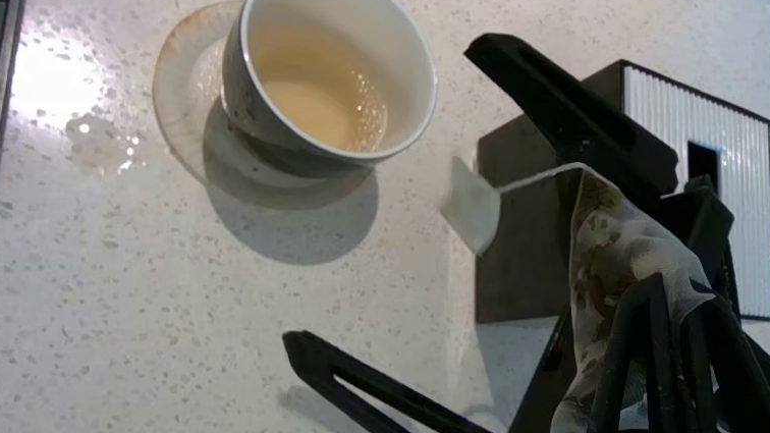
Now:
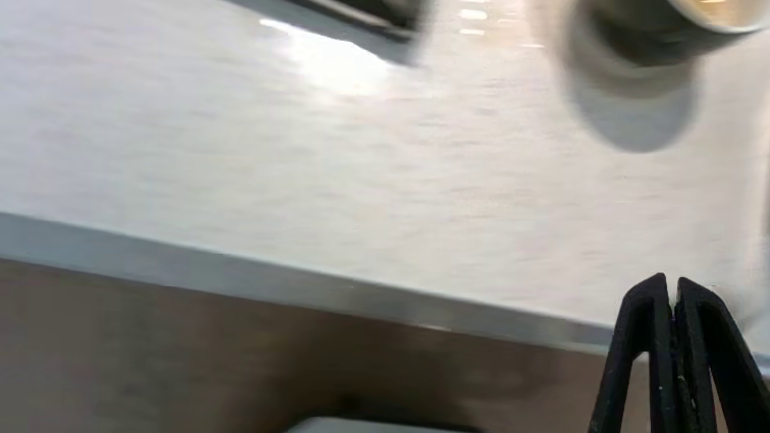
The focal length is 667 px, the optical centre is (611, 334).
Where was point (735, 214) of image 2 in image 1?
[434, 310]
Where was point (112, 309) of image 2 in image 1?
out of view
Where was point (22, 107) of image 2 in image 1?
out of view
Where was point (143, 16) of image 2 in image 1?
out of view
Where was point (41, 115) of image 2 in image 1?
out of view
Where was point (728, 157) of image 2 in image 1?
[419, 254]
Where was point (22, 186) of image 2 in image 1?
out of view
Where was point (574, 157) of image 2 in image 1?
[233, 280]
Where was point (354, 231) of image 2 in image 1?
out of view
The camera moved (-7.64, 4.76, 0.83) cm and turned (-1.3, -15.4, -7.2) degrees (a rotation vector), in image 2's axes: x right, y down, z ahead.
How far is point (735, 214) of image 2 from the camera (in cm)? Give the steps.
Same point in image 1: (434, 310)
Lens distortion: small
Corrected for the turn = (434, 310) rotated by (1.3, 15.4, 7.2) degrees = (622, 286)
Parallax in x = 622 - 735 = -113 px
Pixels from centre = 622 - 611 = 11 px
Depth = (focal length * move right - pixels from centre * move ahead) / parallax = (667 * (-7.64) - 11 * 0.83) / (-113) = (-5095.88 - 9.13) / (-113) = -5105.01 / (-113) = 45.2 cm
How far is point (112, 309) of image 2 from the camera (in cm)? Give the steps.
Same point in image 1: out of view, so can't triangulate
Depth by eye ≈ 100.6 cm
